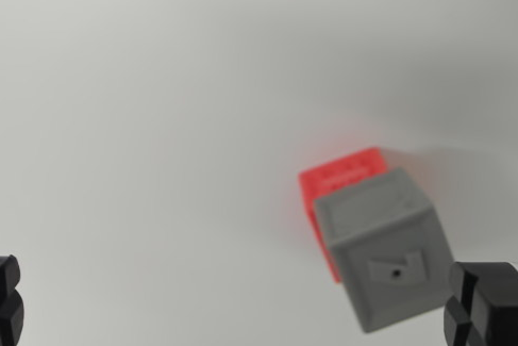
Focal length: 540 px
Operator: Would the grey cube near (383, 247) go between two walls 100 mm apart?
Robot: yes
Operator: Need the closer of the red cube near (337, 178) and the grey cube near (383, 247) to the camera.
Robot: the grey cube
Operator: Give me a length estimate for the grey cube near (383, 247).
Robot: approximately 74 mm
